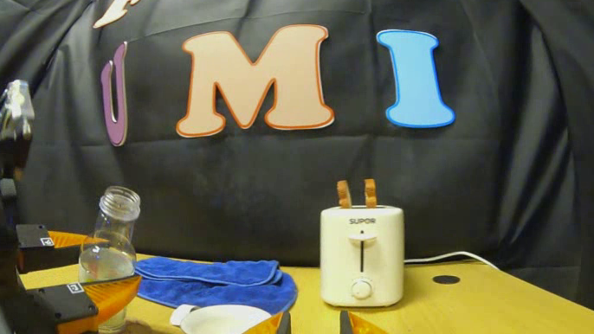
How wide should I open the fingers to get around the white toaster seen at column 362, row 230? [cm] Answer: about 12.7 cm
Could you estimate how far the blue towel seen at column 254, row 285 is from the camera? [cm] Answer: about 46.5 cm
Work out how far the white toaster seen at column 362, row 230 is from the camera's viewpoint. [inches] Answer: about 15.5 in
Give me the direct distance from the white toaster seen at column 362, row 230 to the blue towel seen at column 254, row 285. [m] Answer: about 0.230 m
